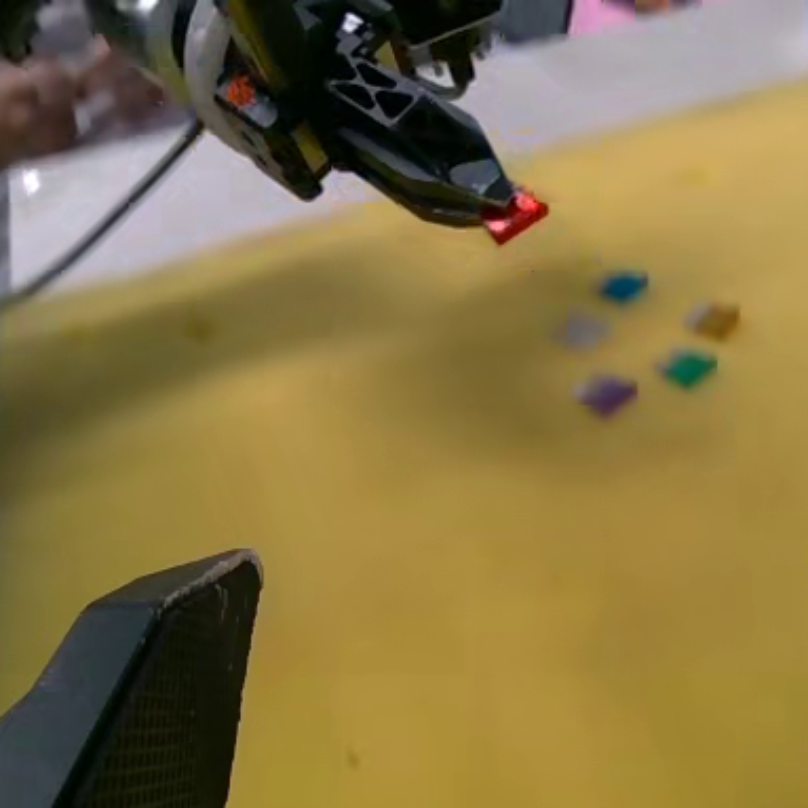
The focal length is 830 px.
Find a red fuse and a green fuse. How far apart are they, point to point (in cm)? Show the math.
Red fuse: at (505, 220), depth ≈ 26.4 cm
Green fuse: at (684, 368), depth ≈ 31.2 cm
Offset across the image ≈ 8.0 cm
Depth offset = 31.2 - 26.4 = 4.8 cm
Straight-line distance = sqrt(offset across the image^2 + depth offset^2) = sqrt(8.0^2 + 4.8^2) = 9.3 cm
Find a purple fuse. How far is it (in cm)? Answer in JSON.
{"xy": [604, 391], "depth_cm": 30.7}
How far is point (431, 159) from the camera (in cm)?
25.1
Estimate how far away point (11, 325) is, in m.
0.385
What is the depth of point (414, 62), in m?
0.281
